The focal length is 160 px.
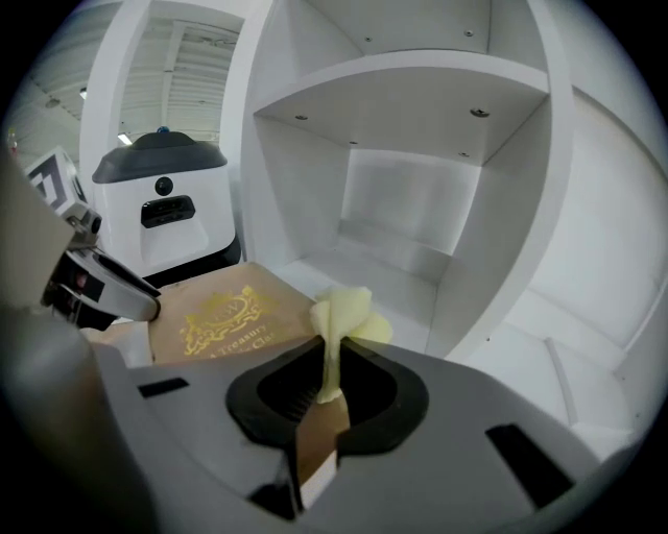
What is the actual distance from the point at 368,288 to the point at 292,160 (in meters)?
0.232

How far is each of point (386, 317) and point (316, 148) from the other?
11.17 inches

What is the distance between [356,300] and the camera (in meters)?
0.103

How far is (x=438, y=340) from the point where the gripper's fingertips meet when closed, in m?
0.115

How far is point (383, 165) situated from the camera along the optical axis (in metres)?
0.301

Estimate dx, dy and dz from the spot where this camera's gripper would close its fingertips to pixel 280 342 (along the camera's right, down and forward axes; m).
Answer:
(-0.036, 0.011, 0.008)

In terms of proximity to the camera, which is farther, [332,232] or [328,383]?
[332,232]

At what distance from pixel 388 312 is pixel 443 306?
0.074m

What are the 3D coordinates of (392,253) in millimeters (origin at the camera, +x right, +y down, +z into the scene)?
(127, -18, 326)

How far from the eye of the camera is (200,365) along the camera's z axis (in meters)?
0.082

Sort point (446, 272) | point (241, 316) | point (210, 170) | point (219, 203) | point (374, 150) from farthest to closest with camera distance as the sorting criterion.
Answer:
point (219, 203) > point (210, 170) > point (374, 150) > point (446, 272) > point (241, 316)

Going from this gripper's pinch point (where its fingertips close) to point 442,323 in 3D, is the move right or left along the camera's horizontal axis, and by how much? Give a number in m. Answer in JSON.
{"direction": "right", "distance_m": 0.126}

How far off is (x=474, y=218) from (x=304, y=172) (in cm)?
26.4

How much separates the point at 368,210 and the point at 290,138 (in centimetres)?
22.7

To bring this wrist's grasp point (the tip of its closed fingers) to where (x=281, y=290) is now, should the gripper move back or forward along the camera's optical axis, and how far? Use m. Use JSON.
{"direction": "forward", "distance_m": 0.061}

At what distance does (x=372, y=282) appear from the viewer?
0.879ft

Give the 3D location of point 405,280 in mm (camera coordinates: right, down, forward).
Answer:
(137, 34, 285)

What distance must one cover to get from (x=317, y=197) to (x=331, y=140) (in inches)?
4.24

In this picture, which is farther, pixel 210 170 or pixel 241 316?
pixel 210 170

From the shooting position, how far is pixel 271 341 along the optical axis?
0.114 m

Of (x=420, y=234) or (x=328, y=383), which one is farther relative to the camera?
(x=420, y=234)

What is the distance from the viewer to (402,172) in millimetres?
286

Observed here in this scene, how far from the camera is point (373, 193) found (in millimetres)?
334

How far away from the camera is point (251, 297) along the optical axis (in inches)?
5.98

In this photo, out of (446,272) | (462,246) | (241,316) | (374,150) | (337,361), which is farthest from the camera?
(374,150)

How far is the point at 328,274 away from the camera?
27.1 centimetres

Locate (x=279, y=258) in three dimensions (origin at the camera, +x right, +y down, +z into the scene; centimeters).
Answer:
(-9.5, -0.8, 26.5)
